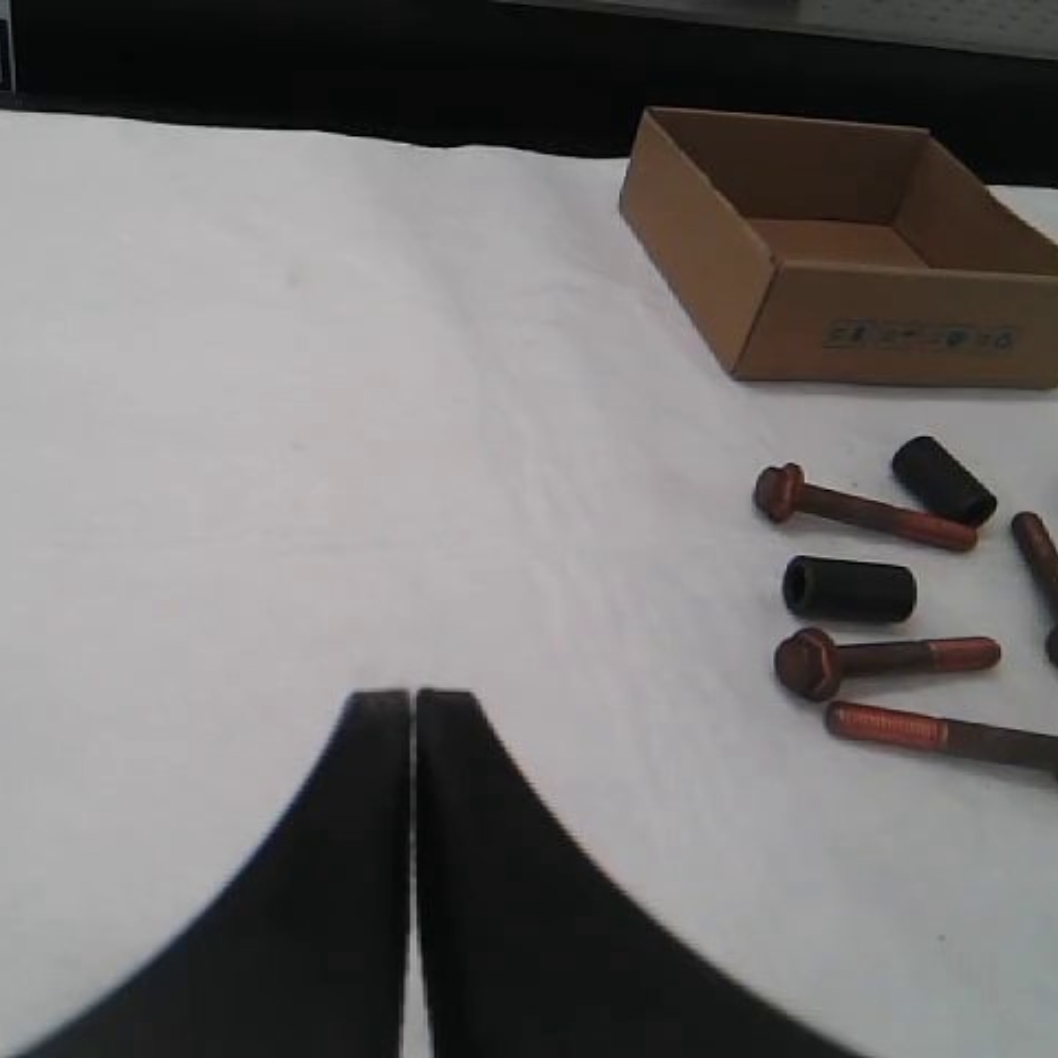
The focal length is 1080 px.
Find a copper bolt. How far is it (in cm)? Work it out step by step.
Position in the image: (783, 494)
Endpoints: (754, 487), (944, 518)
Span in pixels = √((944 - 754)² + (518 - 487)²) = 193 px
Physical span ≈ 6.4 cm
Depth = focal length · physical span / span in pixels = 1080 · 6.4 / 193 = 35.8 cm
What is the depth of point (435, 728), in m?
0.105
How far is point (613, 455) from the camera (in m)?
0.386
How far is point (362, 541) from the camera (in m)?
0.341
